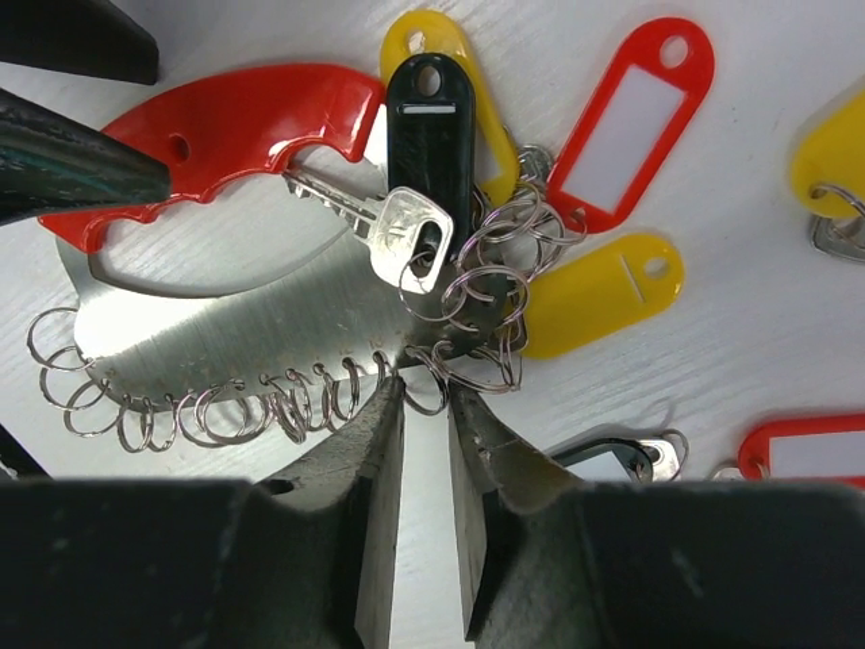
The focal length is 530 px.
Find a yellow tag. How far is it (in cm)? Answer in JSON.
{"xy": [629, 280], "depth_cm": 13.1}
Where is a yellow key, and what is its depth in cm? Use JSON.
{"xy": [830, 154], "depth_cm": 11.0}
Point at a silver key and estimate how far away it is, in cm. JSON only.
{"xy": [388, 223], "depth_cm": 13.2}
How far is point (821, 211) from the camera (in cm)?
11.5
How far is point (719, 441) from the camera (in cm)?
14.5
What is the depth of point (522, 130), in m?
0.125
